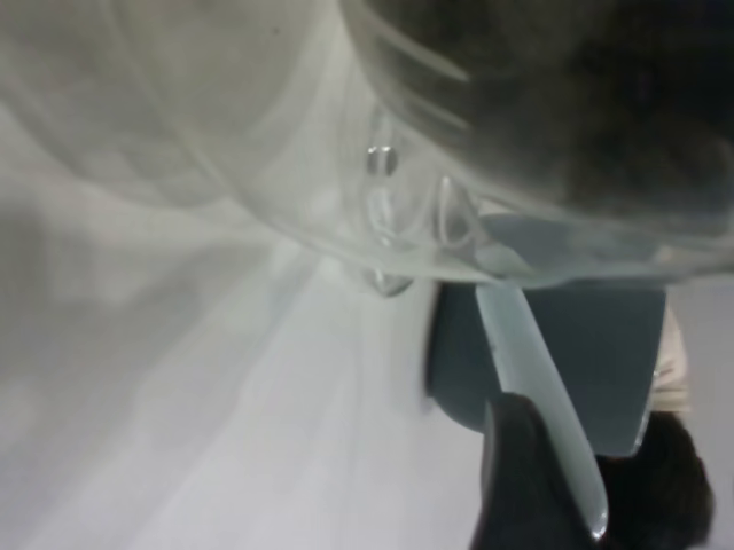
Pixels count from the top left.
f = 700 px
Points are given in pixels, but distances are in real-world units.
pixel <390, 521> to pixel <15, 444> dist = 23.1 cm
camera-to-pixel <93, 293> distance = 11.5 cm
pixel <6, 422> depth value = 10.3 cm
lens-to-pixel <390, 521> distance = 31.3 cm
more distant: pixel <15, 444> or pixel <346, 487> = pixel <346, 487>
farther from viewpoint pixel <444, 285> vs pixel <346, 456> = pixel <444, 285>
